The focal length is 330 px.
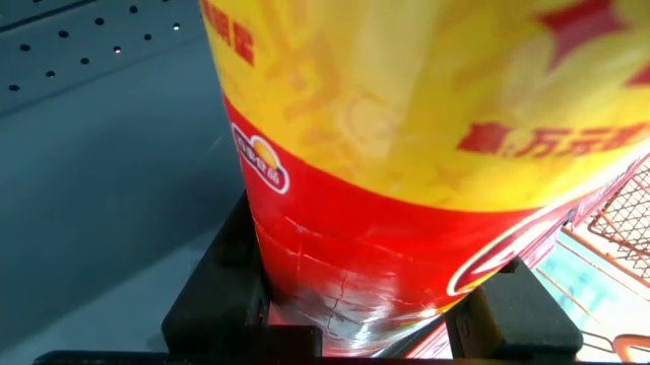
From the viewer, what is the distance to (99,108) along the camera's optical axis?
24.6cm

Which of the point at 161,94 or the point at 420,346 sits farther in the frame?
the point at 161,94

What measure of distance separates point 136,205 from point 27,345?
92 millimetres

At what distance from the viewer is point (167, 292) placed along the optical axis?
197mm

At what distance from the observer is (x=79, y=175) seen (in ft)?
0.728

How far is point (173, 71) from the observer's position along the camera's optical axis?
0.875ft

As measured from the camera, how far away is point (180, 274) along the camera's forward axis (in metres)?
0.202

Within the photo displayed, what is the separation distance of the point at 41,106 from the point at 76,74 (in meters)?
0.035

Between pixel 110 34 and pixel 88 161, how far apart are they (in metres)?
0.094

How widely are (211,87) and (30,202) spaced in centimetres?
14.4

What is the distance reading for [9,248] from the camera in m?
0.198

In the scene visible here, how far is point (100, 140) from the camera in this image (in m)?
0.235

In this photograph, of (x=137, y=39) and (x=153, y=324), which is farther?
(x=137, y=39)

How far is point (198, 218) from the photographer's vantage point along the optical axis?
0.219 metres

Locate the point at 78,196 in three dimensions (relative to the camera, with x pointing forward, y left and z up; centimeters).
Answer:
(21.6, 16.3, -0.6)

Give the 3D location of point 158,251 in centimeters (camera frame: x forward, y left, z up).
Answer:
(20.7, 10.5, -4.1)

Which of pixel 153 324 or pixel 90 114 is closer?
pixel 153 324

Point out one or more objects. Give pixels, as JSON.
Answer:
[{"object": "canister", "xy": [407, 203]}]
